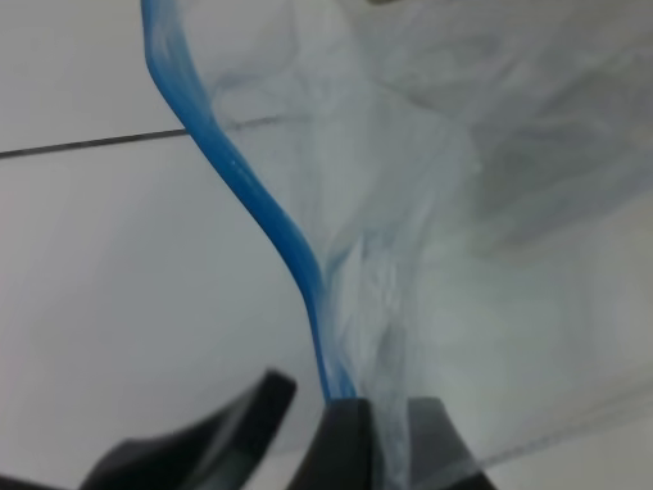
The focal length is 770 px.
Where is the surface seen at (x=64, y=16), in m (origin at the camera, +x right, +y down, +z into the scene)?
(-0.154, -0.135, 0.469)

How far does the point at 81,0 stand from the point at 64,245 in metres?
0.146

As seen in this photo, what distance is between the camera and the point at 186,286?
44.7 centimetres

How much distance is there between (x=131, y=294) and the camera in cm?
44.5

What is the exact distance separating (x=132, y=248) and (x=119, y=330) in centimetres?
4.7

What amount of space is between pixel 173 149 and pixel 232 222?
2.19 inches

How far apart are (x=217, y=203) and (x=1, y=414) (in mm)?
165

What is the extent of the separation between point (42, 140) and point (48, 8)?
7.9 centimetres

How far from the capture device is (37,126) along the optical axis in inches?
18.27

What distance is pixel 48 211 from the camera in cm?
45.2

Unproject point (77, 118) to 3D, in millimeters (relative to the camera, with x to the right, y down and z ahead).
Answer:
(-146, -74, 465)

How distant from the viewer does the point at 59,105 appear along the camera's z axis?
0.465 meters

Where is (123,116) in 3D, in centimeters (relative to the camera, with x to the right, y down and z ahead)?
(-11.9, -7.6, 46.5)

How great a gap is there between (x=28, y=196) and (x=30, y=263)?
3.9 cm

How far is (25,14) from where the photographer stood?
0.468 metres

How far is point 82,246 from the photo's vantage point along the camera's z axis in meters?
0.449

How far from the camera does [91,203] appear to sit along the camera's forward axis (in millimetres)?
453

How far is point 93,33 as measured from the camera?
0.469 m
